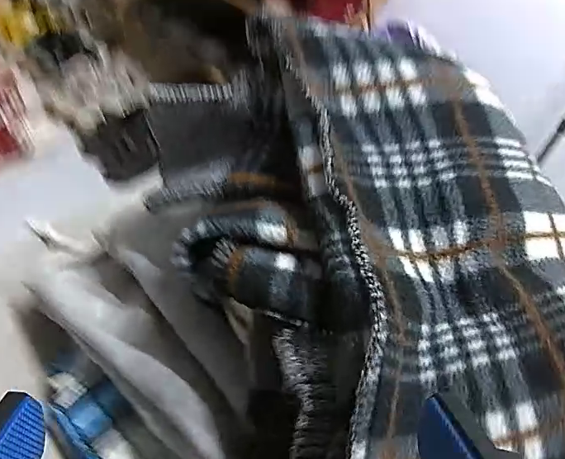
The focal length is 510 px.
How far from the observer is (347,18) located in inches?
37.67

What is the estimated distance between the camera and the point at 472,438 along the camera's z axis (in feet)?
0.25

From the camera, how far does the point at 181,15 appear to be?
45.90 inches

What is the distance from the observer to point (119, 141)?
107.6 centimetres
